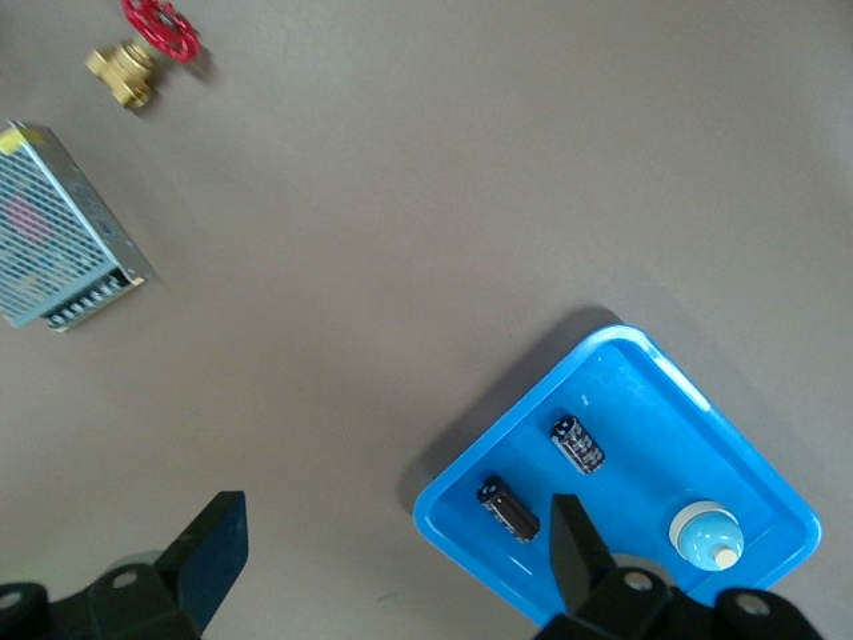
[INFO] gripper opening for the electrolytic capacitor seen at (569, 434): 3 centimeters
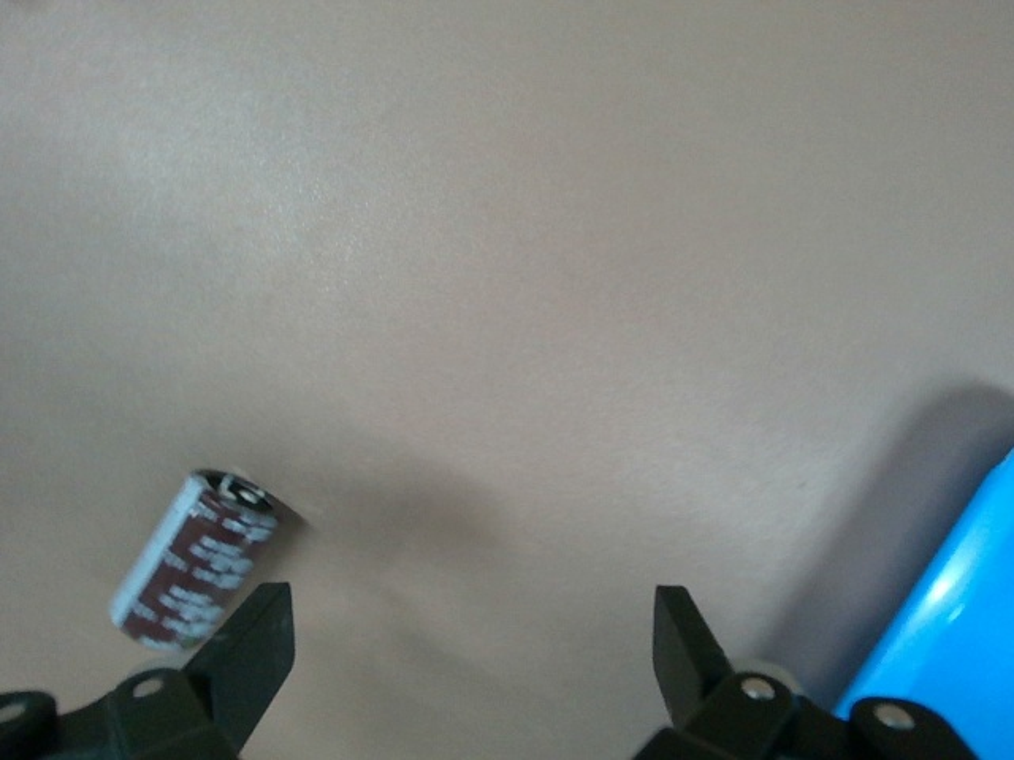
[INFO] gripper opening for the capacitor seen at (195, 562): 3 centimeters
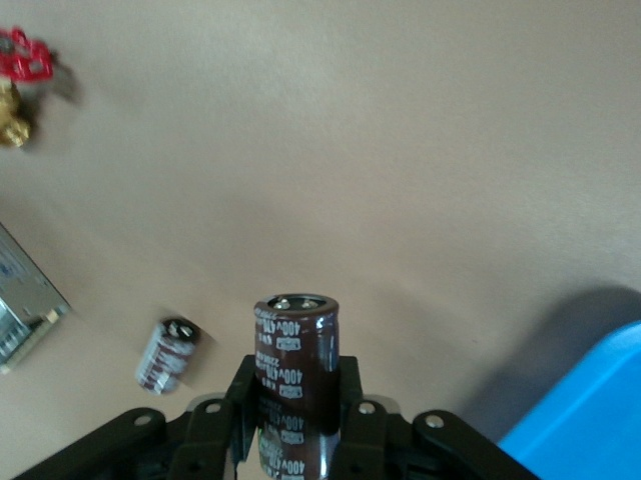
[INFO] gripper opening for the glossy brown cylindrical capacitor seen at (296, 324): 3 centimeters
